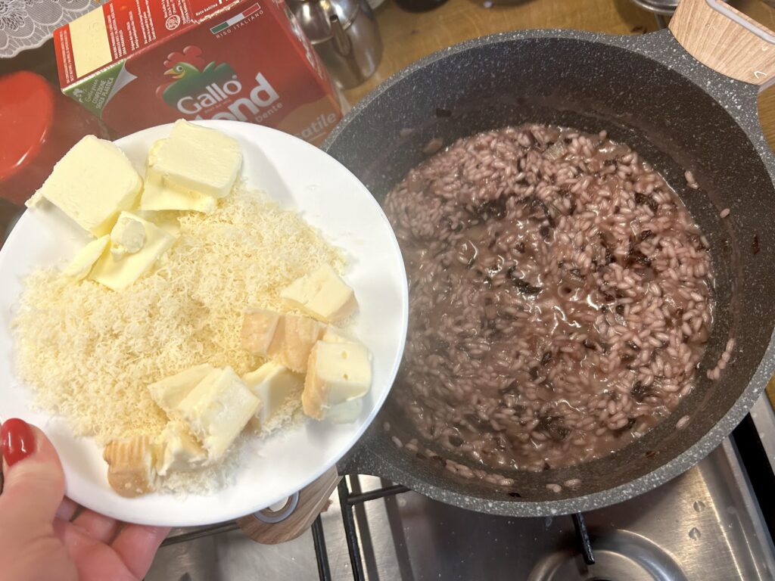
Operator: Need depth of the green label on box seen at <96, 88> from the camera. No need to be exact.
Robot: 43 centimeters
Operator: Could you tell me how far apart the pan's wooden handle seen at <291, 513> and the green label on box seen at <96, 88> really are? No need to be exact.
Robot: 28 centimeters
Operator: Estimate depth: the pan's wooden handle seen at <291, 513>. No need to be exact.
Robot: 45 centimeters
